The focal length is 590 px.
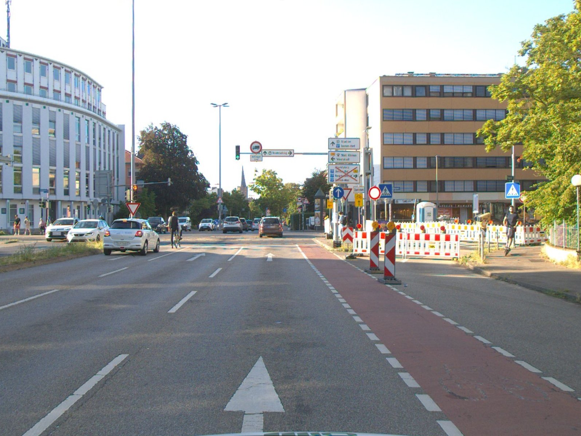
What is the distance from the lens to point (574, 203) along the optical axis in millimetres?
20335

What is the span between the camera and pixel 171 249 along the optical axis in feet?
96.1

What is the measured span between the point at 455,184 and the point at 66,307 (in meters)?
68.0

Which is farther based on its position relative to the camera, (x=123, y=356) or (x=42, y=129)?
(x=42, y=129)

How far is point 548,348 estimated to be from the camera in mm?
7369

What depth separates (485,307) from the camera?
10.7 meters

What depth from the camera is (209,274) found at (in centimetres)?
1637

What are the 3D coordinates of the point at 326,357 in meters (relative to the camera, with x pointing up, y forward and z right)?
(-1.53, 6.76, 0.41)

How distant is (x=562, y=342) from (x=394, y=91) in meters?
68.1

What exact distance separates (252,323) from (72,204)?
75.9 m

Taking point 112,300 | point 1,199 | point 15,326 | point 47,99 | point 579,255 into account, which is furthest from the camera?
point 47,99

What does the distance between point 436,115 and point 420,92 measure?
400 centimetres

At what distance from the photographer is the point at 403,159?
7293 centimetres

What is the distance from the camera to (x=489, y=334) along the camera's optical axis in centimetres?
820

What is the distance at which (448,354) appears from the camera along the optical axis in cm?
684

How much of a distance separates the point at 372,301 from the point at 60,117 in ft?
243

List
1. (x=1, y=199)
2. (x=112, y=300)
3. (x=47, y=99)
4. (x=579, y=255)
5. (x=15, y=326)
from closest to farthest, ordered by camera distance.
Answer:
(x=15, y=326), (x=112, y=300), (x=579, y=255), (x=1, y=199), (x=47, y=99)

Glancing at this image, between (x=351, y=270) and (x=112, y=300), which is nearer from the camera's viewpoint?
(x=112, y=300)

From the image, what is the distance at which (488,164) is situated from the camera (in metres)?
73.7

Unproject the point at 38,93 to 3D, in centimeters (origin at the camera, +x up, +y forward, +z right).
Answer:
(1543, 7554, -3280)

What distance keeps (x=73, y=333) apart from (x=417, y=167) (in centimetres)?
6827

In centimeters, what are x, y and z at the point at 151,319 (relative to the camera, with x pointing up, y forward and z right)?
(-148, 898, -214)
